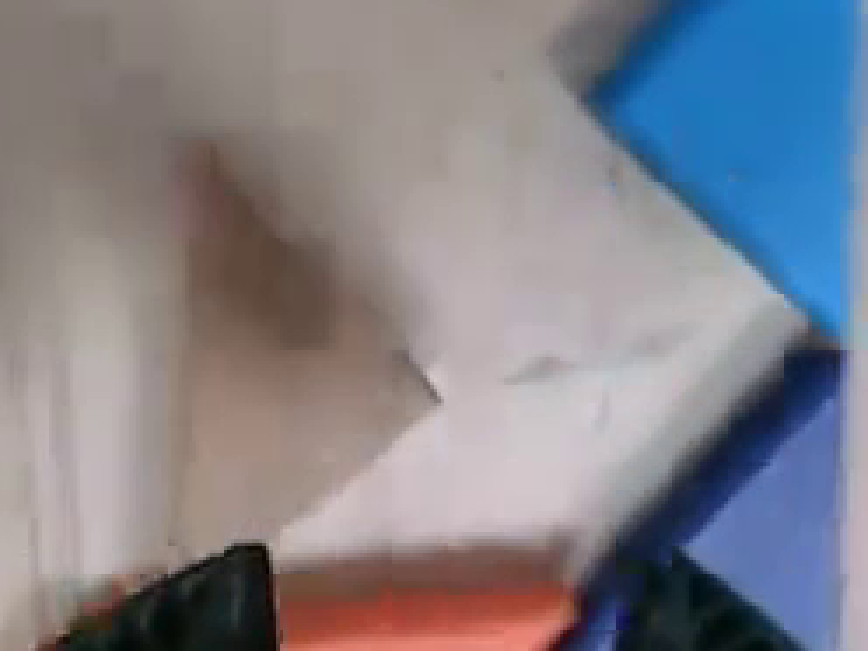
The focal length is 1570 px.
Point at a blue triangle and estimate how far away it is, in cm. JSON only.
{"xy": [729, 96], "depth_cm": 14.0}
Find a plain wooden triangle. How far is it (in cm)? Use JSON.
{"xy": [302, 386], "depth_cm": 15.0}
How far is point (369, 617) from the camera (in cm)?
15.3
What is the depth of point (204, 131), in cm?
14.2
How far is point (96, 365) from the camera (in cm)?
14.7
